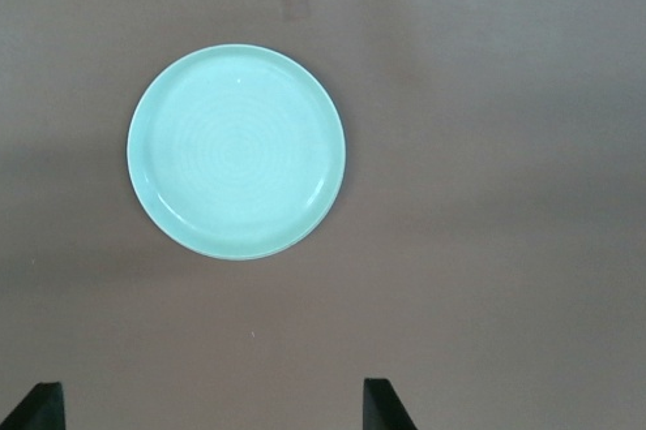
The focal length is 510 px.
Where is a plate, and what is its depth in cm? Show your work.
Position in the image: (236, 141)
Edge pixels: (127, 151), (345, 151)
Span in pixels = 345 - 127 = 218 px
True span: about 18.8 cm
Distance = focal length * true span / span in pixels = 510 * 18.8 / 218 = 44.0 cm
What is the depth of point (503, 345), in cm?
49.5
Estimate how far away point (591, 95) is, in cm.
43.3
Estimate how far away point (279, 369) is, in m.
0.502
